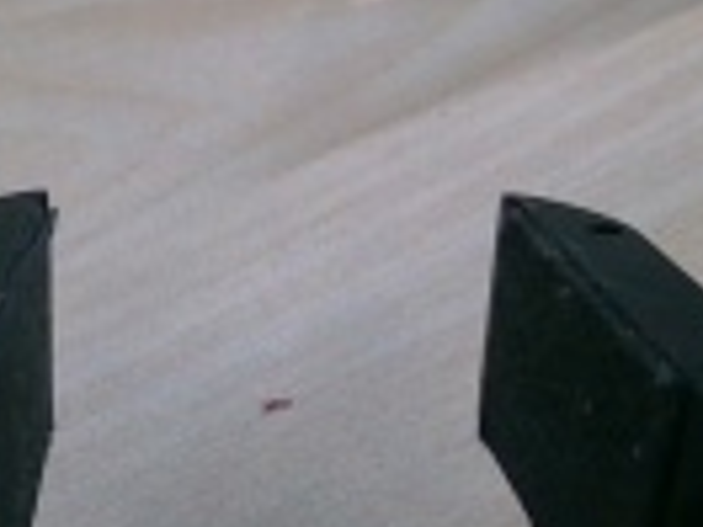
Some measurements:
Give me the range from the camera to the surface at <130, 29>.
7.2 in
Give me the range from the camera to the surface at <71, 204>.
6.3 in
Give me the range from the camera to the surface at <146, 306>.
6.1 in
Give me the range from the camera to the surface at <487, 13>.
7.7 in
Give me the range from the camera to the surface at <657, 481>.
3.2 in
